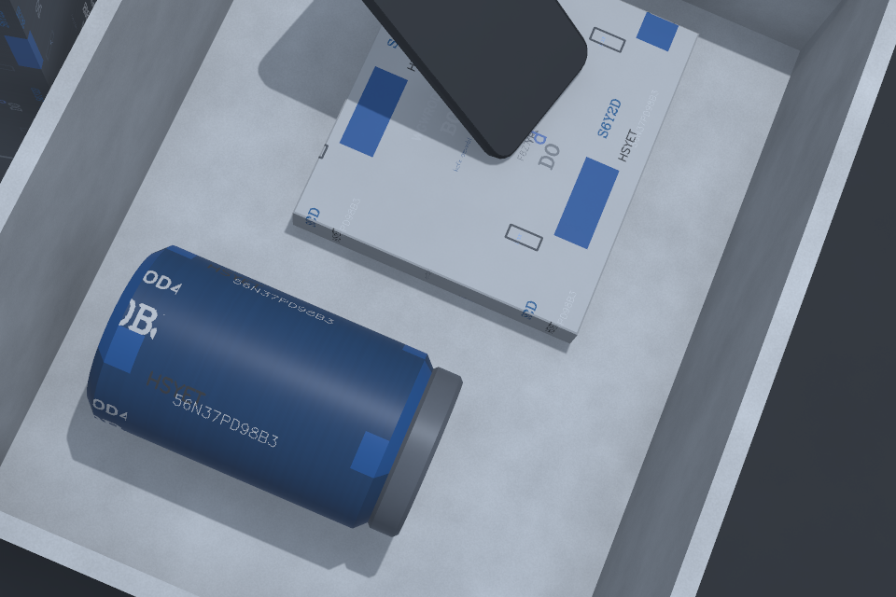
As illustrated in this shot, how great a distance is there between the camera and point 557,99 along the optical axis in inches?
29.19

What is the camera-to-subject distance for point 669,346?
0.740 meters

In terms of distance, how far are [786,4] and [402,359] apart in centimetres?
27.8

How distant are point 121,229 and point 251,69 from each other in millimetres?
106

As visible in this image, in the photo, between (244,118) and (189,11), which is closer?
(189,11)

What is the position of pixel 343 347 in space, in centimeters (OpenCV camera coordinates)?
(-4.6, 2.1, 64.4)

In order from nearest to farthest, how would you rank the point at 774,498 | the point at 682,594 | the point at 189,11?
the point at 682,594 < the point at 189,11 < the point at 774,498

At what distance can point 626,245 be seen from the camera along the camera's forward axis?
2.461 feet

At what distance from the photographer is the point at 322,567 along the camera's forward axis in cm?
69.9

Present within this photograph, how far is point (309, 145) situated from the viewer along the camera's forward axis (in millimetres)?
747

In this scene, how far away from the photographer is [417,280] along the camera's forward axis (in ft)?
2.414

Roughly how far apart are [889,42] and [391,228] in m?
0.247

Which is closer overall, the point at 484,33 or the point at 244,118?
the point at 484,33

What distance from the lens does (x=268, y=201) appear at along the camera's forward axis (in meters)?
0.738

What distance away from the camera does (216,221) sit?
733 millimetres

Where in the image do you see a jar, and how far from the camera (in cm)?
(271, 390), 63.0 cm

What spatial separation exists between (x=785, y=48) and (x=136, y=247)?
355 mm

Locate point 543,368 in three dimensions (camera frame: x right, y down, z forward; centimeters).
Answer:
(4.7, 3.5, 73.1)
